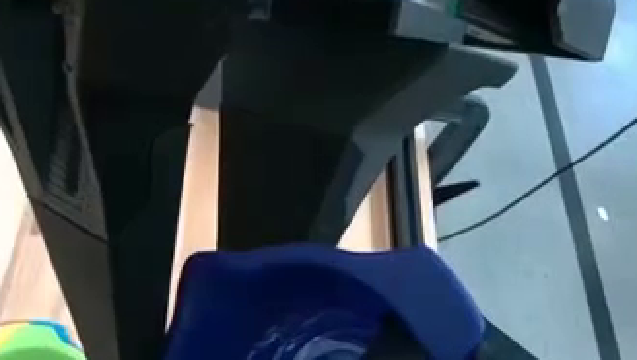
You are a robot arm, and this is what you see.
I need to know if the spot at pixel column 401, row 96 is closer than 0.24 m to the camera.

Yes.

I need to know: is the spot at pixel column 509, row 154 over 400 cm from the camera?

No.

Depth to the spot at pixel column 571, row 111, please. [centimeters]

~215.9 cm.

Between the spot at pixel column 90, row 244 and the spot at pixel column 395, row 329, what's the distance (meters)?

~0.047 m.

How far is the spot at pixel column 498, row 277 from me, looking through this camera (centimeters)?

~161.8 cm.

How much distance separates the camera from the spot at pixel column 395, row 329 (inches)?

~3.7 in.

